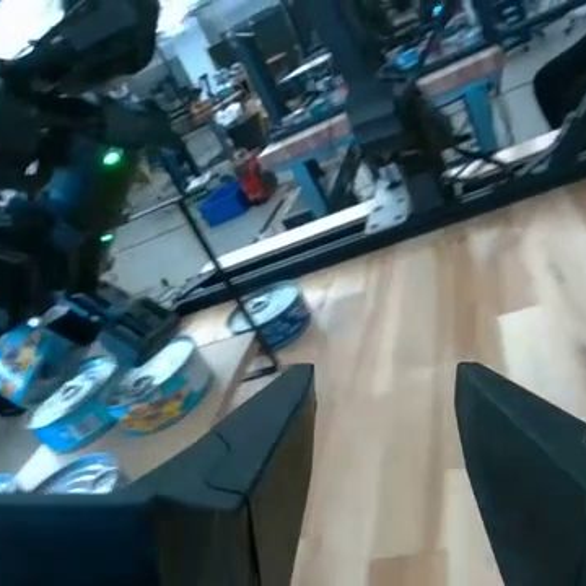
Question: Which half of the picture would contain the blue-label tin at pixel x=70, y=420, left or right, after a flip that keeps the top and bottom edges where they are?
Answer: Right.

Question: Someone sees this photo directly on a screen. Which half, right or left, should they look at to find the blue-label tin at pixel x=70, y=420?
Answer: Left.

